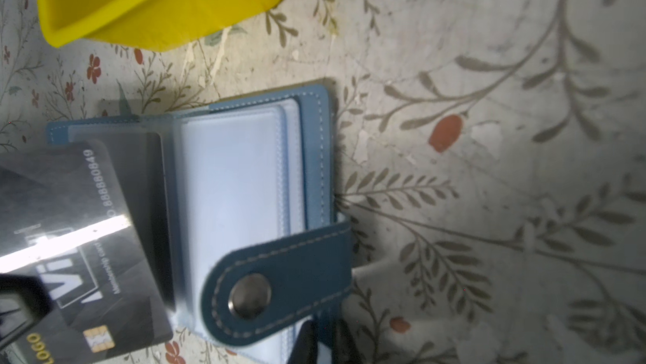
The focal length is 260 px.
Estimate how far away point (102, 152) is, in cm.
10.0
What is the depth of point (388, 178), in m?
0.087
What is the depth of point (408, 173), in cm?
8.4
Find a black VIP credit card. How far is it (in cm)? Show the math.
Pixel: (49, 227)
Opposite edges: (22, 153), (89, 362)
Span in the image = √((89 - 22)² + (362 - 153)²) = 219 px
True span ≈ 7.9 cm
Depth = focal length · true span / span in the image = 260 · 7.9 / 219 = 9.4 cm
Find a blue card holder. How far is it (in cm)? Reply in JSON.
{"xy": [303, 261], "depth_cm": 6.9}
